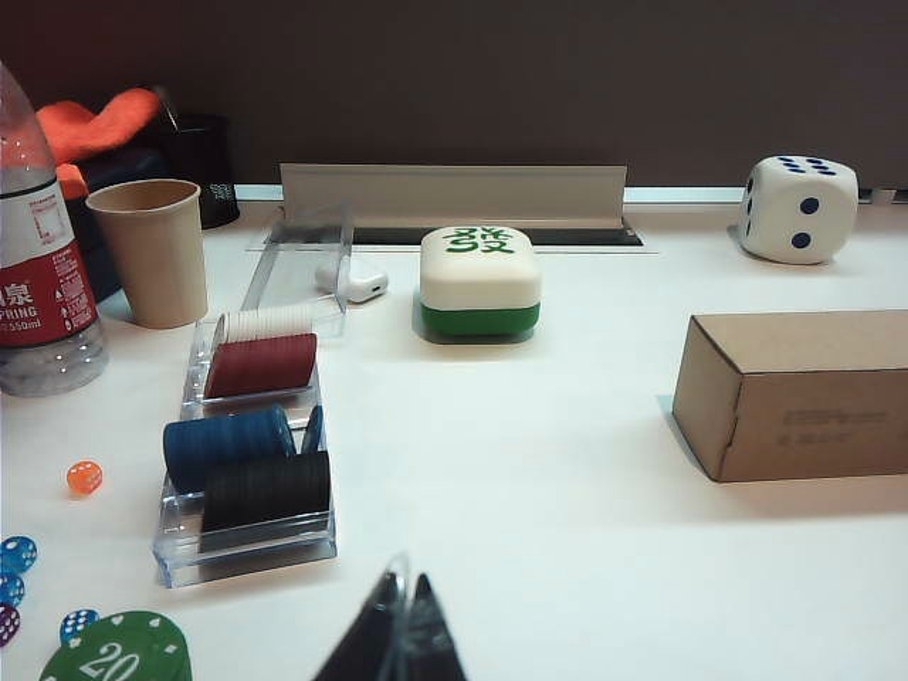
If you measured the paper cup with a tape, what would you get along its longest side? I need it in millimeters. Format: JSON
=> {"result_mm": 108}
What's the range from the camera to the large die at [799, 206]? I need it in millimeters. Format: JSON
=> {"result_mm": 571}
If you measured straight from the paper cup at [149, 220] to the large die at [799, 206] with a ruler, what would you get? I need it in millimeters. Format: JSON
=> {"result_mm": 526}
